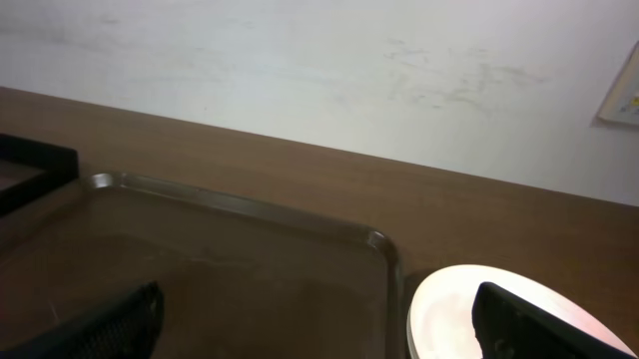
Prompt: How far apart are the jaw tips and the white plate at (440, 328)? (Unit: inches) Leave out the unit.
Response: 9

